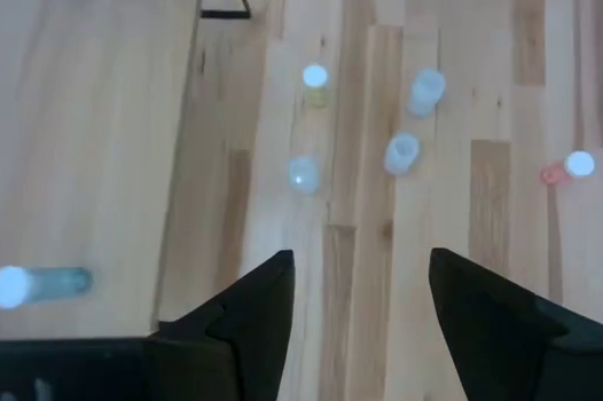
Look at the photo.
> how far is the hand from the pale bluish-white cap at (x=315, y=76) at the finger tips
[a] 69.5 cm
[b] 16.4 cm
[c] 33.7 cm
[c]
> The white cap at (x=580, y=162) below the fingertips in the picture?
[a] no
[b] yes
[a]
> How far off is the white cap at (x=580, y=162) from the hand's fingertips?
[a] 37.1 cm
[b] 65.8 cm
[a]
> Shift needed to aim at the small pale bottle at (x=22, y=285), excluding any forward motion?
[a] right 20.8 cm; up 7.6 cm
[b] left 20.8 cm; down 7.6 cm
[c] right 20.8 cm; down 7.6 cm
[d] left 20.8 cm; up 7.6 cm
[b]
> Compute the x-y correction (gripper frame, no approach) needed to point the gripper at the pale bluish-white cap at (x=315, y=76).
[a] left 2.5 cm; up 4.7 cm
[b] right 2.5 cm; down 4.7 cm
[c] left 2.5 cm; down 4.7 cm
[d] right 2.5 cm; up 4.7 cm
[a]
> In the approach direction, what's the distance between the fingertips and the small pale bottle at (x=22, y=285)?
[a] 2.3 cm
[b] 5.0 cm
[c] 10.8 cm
[c]
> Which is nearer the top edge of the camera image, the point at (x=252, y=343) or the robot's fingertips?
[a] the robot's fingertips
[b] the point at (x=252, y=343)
[a]
